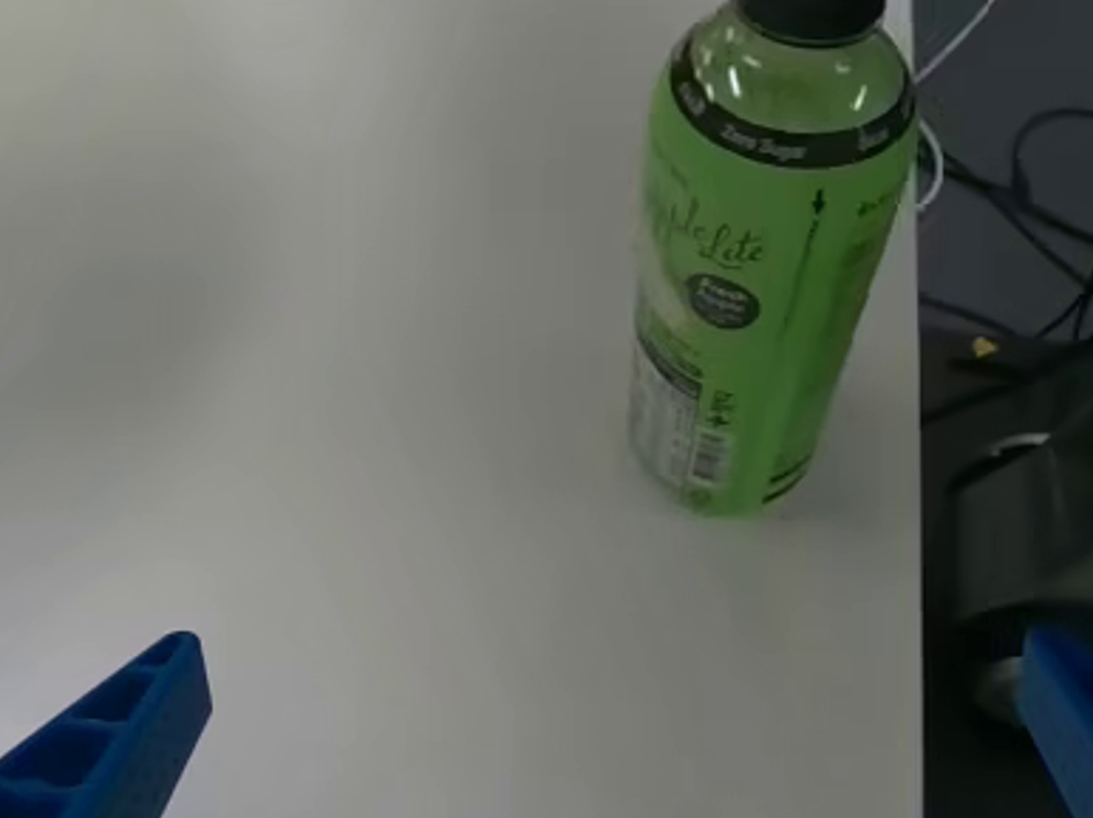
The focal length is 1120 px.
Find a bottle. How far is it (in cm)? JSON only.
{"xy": [780, 154], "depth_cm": 23.7}
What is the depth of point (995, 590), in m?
0.748
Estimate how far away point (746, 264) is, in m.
0.260
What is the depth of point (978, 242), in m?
1.414
